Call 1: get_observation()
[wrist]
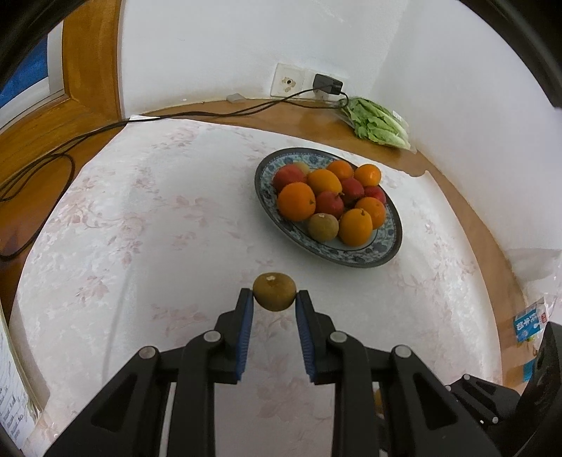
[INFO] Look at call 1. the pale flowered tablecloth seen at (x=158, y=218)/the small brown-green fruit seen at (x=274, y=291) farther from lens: the pale flowered tablecloth
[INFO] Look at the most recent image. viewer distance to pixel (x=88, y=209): 15.7 centimetres
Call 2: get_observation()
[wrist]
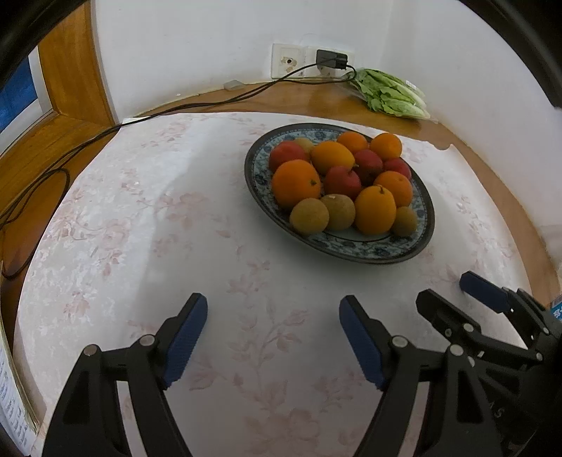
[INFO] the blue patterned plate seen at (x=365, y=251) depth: 13.7 centimetres
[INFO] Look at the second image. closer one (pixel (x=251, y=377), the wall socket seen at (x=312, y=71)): pixel (x=251, y=377)
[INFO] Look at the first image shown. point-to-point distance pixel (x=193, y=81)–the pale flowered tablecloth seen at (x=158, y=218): 32.0 centimetres
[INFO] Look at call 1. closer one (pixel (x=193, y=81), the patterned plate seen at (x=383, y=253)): the patterned plate seen at (x=383, y=253)
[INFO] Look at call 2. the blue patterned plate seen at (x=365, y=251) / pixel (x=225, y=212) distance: 10.6 centimetres
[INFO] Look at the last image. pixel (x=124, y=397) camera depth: 8.0 centimetres
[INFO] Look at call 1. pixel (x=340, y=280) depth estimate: 18.1 centimetres
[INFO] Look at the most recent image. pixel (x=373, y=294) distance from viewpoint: 13.1 centimetres
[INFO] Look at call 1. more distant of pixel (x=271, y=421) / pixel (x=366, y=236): pixel (x=366, y=236)
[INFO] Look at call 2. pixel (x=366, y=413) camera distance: 8.8 centimetres
